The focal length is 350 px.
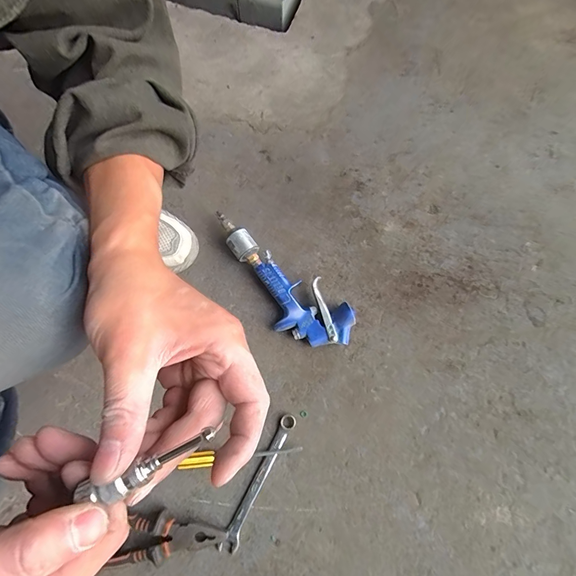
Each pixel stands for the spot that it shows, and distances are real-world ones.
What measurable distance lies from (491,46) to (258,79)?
0.434m

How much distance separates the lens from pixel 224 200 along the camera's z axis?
60.7 cm

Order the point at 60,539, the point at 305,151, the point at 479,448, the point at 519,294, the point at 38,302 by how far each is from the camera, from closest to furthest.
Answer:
the point at 60,539
the point at 38,302
the point at 479,448
the point at 519,294
the point at 305,151

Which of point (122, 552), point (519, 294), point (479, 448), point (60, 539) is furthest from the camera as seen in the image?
point (519, 294)

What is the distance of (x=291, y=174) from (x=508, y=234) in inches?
15.20

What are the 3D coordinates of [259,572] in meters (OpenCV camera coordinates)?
(-0.035, 0.359, 0.444)

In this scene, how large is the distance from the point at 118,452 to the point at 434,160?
2.175 ft

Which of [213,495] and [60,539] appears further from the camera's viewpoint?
[213,495]

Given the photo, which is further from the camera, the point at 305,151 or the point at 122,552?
the point at 305,151

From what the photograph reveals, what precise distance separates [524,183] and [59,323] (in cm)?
72.8

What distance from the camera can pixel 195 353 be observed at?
7.27 inches

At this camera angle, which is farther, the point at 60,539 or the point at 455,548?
the point at 455,548

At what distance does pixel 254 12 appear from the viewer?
0.737 m

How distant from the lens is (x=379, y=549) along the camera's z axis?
1.503 feet

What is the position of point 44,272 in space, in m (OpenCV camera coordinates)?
(-0.126, -0.008, 0.182)

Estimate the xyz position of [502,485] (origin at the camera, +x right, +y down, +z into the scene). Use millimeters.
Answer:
(296, 273, 486)

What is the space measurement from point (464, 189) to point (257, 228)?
1.224 feet

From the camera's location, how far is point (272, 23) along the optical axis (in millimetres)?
736

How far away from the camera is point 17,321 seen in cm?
17.2

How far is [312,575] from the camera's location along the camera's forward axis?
44.7 centimetres

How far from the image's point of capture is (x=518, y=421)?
0.509 metres

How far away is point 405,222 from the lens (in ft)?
1.992

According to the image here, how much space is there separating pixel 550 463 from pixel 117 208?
623mm
